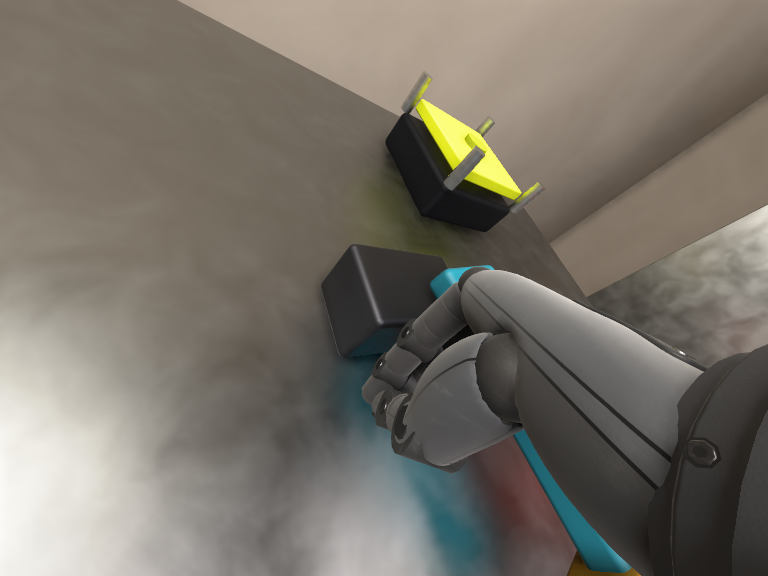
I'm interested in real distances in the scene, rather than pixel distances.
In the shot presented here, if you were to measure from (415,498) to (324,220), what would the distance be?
0.230 metres

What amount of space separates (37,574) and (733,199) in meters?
2.328

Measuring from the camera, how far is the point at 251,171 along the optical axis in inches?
10.34

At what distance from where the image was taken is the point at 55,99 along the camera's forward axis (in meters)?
0.196

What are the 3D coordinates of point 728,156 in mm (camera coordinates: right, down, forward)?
(1696, -647, 1473)

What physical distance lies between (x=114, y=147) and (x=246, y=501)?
23.5 centimetres

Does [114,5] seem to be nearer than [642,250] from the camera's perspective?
Yes

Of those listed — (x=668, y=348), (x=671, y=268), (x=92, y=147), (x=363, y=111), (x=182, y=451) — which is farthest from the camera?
(x=671, y=268)

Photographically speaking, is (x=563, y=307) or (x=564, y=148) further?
(x=564, y=148)

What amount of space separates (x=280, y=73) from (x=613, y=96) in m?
1.274

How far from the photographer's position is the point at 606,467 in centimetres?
5.0

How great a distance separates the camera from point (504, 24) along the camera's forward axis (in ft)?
2.497

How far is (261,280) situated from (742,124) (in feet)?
7.633

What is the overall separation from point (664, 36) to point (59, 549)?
157.6 centimetres

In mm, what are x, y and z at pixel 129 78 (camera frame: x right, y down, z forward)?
(-206, -169, 242)

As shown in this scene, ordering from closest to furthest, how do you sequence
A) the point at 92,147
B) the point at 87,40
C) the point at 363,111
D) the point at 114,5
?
1. the point at 92,147
2. the point at 87,40
3. the point at 114,5
4. the point at 363,111

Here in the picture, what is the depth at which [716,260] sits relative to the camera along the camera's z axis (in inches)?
36.89

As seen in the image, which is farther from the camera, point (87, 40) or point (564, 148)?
point (564, 148)

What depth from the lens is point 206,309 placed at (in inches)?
7.02

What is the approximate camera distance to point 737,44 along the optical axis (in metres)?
1.069

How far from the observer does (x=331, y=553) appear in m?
0.149

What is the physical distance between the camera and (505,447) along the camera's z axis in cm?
25.5

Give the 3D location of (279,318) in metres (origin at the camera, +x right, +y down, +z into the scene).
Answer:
(-0.070, 0.021, 0.202)
